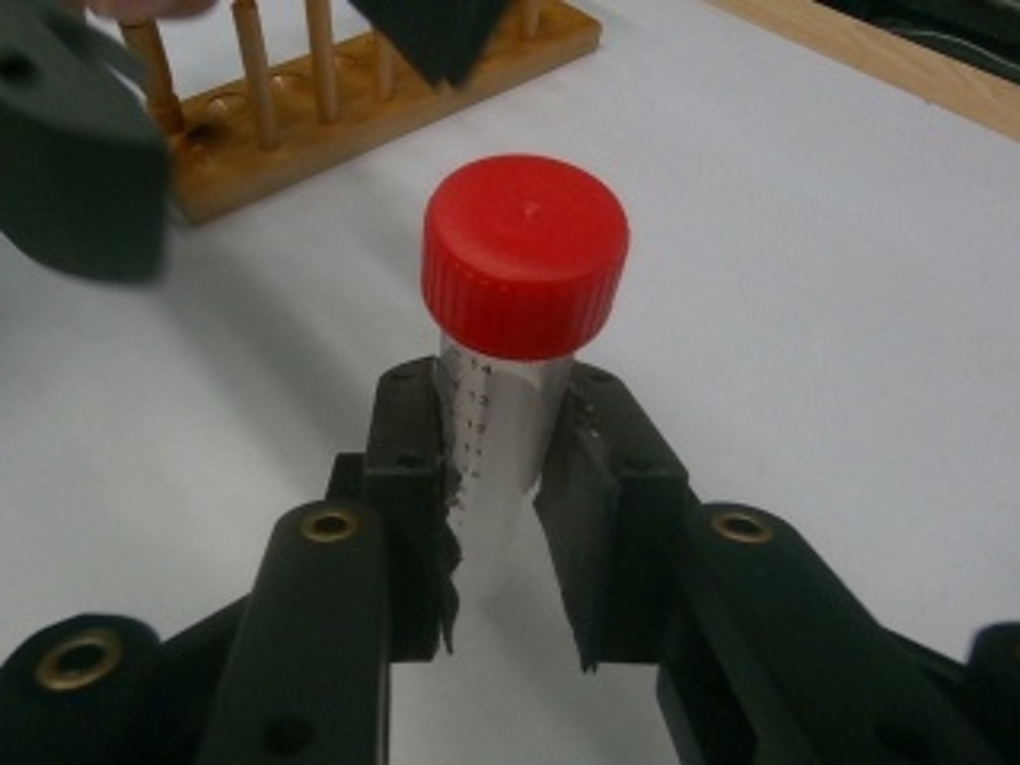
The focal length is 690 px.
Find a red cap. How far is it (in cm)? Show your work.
Location: (527, 224)
Opposite edges: (519, 359), (530, 158)
Size in the image = √((530 − 519)² + (359 − 158)²) = 201 px
Real size ≈ 2.0 cm
Depth = focal length × real size ÷ size in the image = 690 × 2.0 ÷ 201 = 6.9 cm
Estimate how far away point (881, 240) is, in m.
0.28
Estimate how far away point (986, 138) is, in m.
0.33
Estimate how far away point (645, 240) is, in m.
0.28
